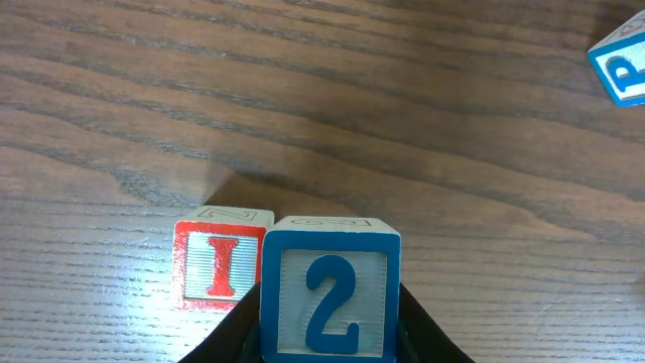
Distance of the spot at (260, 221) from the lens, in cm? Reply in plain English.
From the lens, the spot at (260, 221) is about 11.6 cm away.

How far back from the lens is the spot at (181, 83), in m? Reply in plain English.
Along the camera's viewing axis, the spot at (181, 83) is 0.128 m out.

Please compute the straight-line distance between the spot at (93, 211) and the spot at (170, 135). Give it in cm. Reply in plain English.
The estimated distance from the spot at (170, 135) to the spot at (93, 211) is 4.3 cm.

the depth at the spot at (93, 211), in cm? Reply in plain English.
The spot at (93, 211) has a depth from the camera of 12.9 cm.

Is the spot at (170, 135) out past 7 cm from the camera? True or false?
True.

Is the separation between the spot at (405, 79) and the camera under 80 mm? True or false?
False.

